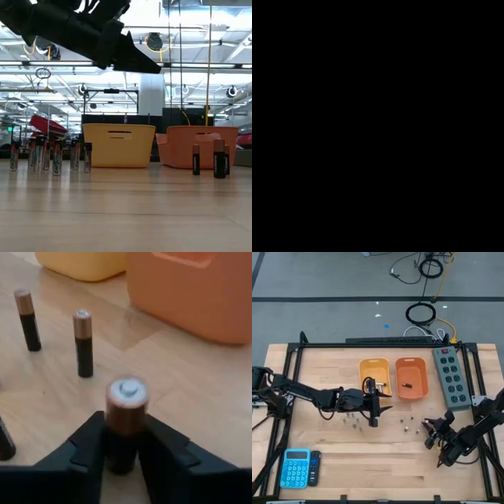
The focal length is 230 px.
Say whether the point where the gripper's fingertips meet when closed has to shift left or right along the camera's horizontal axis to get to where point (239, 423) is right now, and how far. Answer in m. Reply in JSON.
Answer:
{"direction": "right", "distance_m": 0.061}

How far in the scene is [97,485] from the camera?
0.07 metres

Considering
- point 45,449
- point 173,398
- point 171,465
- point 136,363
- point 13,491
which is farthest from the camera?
point 136,363

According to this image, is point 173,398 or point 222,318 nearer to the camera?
point 173,398

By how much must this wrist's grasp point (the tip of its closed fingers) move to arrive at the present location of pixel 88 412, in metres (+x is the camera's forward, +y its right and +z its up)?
(0.013, -0.018, 0.000)

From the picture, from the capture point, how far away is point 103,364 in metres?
0.15

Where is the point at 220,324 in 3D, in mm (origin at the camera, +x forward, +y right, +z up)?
(161, 63, 36)

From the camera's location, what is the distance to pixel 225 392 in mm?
142

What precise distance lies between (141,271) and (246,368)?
0.10 m

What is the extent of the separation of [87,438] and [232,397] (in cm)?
10.0

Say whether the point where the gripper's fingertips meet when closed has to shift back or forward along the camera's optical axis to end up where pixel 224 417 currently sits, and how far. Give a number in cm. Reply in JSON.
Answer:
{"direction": "forward", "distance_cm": 1.8}

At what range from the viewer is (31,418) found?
11.7 cm

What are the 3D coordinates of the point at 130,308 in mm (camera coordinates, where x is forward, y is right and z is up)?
(214, 3, 64)

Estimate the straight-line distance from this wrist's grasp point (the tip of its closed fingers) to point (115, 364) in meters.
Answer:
0.05

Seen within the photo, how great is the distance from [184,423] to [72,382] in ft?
0.23

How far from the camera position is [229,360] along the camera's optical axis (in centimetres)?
16.5

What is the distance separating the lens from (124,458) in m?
0.09

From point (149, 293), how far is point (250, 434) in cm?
12.1

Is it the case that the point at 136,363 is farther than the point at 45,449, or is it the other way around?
the point at 136,363

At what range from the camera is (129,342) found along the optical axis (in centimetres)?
17.5

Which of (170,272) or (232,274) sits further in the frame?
(170,272)

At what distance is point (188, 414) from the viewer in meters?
0.13

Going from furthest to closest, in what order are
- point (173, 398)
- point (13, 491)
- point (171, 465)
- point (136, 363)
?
point (136, 363), point (173, 398), point (171, 465), point (13, 491)

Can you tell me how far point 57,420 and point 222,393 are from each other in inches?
3.80

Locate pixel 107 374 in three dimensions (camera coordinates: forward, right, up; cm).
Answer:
(14.7, -1.2, 0.2)

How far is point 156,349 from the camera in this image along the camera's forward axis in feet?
0.56

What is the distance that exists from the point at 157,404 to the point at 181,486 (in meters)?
0.07
